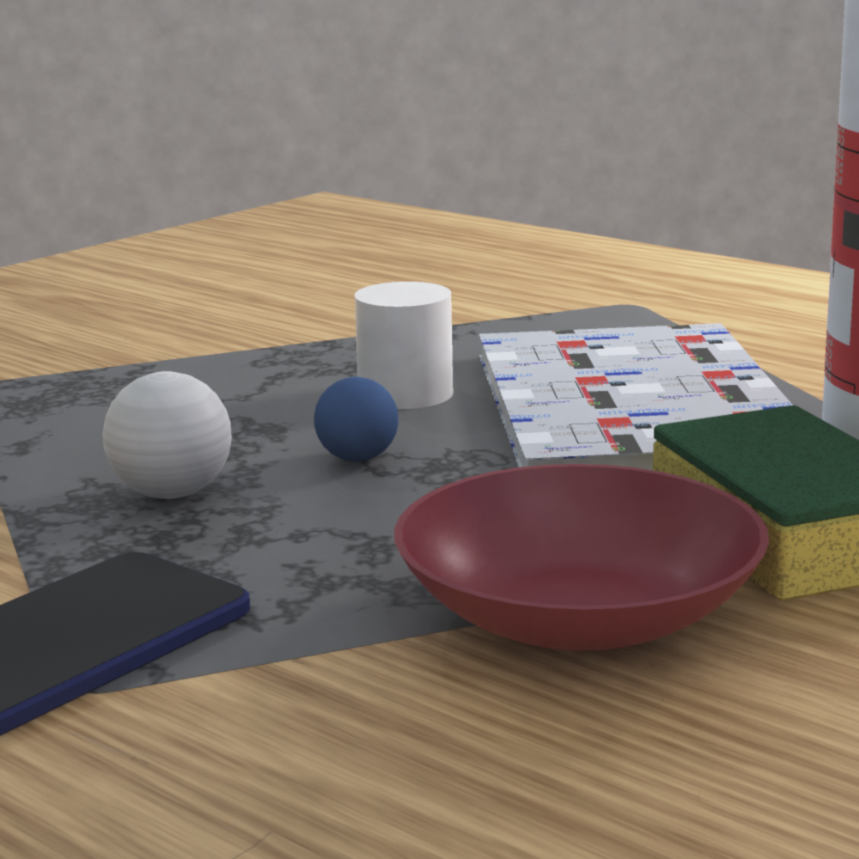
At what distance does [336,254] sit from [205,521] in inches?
19.39

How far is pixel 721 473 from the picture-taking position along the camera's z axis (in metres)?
0.677

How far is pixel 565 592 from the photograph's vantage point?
65.2 cm

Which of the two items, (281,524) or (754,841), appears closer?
(754,841)

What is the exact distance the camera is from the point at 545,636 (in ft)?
1.926

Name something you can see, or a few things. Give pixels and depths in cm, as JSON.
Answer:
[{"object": "ball", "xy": [356, 419], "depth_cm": 78.1}, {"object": "book", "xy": [616, 388], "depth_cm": 85.6}]

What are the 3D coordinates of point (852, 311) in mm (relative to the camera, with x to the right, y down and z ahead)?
(185, -52, 746)

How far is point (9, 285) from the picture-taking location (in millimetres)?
1140

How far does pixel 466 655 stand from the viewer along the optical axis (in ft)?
2.012

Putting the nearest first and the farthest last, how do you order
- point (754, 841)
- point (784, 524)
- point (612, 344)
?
point (754, 841) < point (784, 524) < point (612, 344)

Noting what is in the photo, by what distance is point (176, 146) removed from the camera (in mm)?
3659

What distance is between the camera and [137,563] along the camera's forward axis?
2.223ft

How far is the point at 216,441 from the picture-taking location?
745mm

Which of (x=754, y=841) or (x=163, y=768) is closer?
(x=754, y=841)

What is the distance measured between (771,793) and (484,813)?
0.291ft

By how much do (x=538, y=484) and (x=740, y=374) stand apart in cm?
21.8

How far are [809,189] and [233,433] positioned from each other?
10.919 ft

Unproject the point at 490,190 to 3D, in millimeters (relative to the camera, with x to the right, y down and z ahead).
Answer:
(136, -537, 3826)
